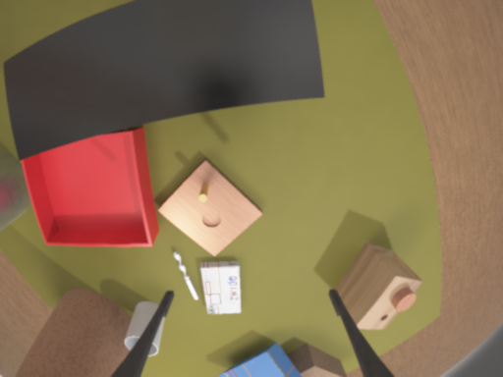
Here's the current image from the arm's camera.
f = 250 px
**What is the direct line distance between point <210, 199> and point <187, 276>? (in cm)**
Approx. 9 centimeters

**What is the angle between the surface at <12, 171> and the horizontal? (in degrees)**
Approx. 90 degrees

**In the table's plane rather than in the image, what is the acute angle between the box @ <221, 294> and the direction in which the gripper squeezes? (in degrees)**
Approx. 90 degrees

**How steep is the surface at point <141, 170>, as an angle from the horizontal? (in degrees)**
Approx. 89 degrees

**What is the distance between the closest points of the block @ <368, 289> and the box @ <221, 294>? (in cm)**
Approx. 11 centimeters

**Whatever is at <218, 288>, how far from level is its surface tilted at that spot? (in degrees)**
Approx. 0 degrees

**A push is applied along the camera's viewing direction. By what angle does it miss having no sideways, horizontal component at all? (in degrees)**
Approx. 21 degrees

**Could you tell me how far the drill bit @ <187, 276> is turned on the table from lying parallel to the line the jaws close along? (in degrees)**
Approx. 78 degrees

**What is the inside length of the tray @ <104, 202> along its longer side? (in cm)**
Approx. 11 centimeters

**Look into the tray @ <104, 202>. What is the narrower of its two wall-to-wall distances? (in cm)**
Approx. 9 centimeters

